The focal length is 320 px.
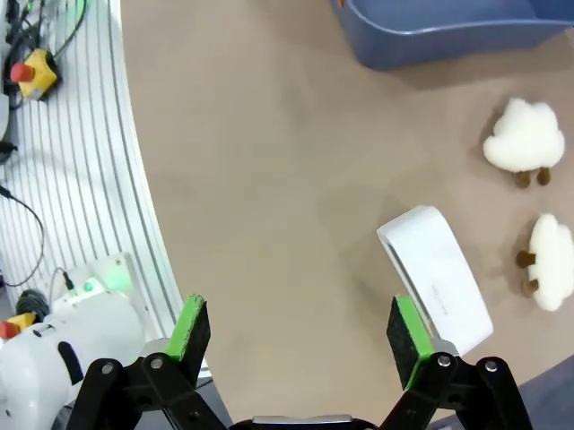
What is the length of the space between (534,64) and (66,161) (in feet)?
2.44

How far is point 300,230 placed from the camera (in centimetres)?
31.4

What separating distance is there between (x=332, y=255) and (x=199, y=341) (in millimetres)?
211

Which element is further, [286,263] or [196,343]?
[286,263]

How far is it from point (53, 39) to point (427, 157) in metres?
0.74

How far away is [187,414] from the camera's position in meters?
0.07

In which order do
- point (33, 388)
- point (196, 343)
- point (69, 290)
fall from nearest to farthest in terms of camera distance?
1. point (196, 343)
2. point (33, 388)
3. point (69, 290)

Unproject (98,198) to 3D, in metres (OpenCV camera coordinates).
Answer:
(-0.328, -0.039, 0.492)

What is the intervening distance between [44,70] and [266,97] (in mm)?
491

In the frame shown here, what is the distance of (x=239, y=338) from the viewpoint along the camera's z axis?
328mm

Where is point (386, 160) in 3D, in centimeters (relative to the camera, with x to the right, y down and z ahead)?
(9.5, -5.8, 29.9)

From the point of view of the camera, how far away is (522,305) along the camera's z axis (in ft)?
0.94

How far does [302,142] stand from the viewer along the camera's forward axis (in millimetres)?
308

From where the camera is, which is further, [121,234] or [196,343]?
[121,234]

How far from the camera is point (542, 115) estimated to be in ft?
0.77

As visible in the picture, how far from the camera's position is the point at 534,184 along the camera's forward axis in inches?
10.97

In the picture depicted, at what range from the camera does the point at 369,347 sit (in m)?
0.31

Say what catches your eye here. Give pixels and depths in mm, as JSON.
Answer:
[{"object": "smooth clock", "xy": [438, 278], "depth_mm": 232}]
